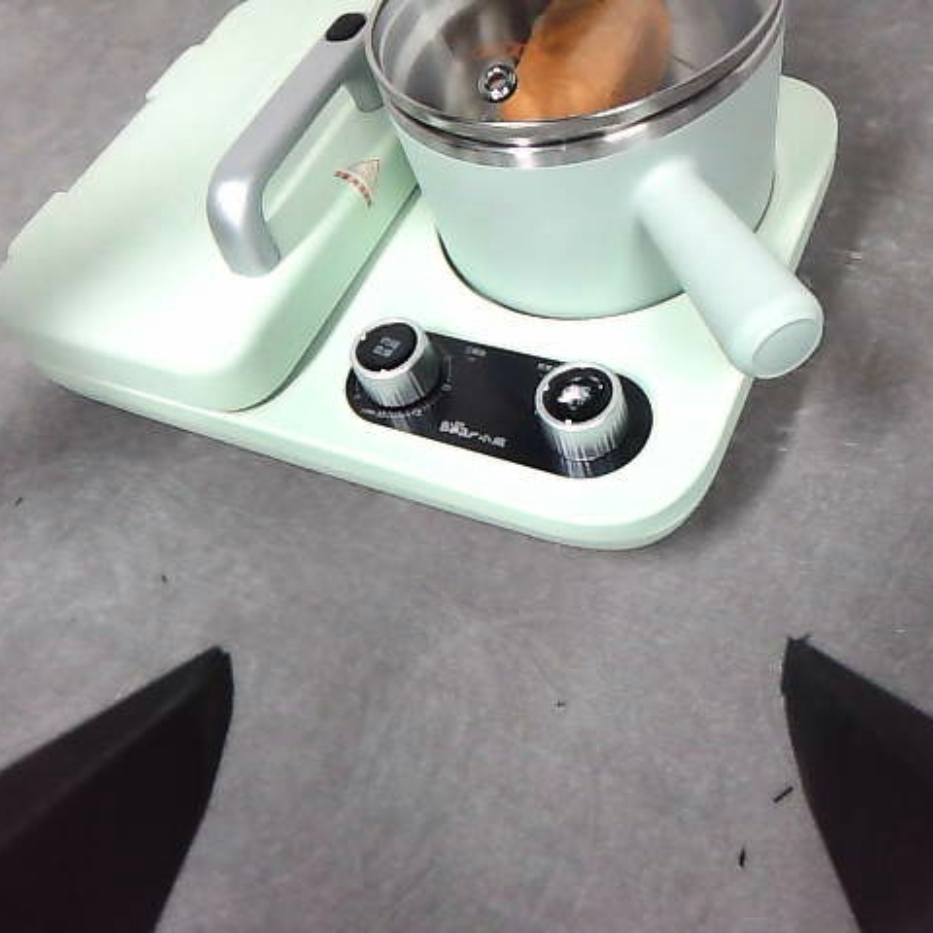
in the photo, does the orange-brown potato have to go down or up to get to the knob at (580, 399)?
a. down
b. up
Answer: a
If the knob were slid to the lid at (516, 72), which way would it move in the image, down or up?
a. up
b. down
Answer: a
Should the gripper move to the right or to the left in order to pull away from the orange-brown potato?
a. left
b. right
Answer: a
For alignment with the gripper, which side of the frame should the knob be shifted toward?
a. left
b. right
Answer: a
